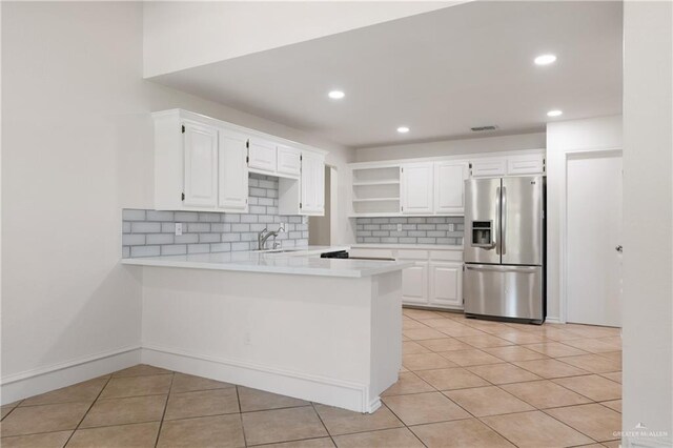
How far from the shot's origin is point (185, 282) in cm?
342

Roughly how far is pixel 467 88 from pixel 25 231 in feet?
11.6

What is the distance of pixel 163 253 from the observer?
12.6 feet

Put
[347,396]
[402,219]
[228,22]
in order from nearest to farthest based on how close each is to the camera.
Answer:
[347,396] < [228,22] < [402,219]

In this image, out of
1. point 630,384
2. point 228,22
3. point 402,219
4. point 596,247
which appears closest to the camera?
point 630,384

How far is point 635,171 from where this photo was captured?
6.75 feet

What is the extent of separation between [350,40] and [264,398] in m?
2.37

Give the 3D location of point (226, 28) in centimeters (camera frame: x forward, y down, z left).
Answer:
(334, -142, 80)

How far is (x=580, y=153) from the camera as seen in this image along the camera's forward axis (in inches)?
203

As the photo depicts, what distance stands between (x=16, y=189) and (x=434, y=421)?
287cm

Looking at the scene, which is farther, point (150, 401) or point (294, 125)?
point (294, 125)

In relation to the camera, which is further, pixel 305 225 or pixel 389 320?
pixel 305 225

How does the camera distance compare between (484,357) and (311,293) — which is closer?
(311,293)

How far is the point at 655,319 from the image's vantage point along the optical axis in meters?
1.99

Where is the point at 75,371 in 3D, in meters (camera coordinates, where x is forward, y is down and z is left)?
(3.20, 1.03, 1.83)

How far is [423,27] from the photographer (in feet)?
9.20

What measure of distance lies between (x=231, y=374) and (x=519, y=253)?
3.61 meters

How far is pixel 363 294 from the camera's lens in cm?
268

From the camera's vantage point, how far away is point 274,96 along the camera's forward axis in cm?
426

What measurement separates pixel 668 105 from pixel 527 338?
3071 mm

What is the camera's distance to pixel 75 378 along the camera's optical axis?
10.5 ft

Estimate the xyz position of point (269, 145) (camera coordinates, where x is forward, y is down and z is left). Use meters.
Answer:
(4.59, -0.79, 0.67)

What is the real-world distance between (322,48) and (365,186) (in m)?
3.94
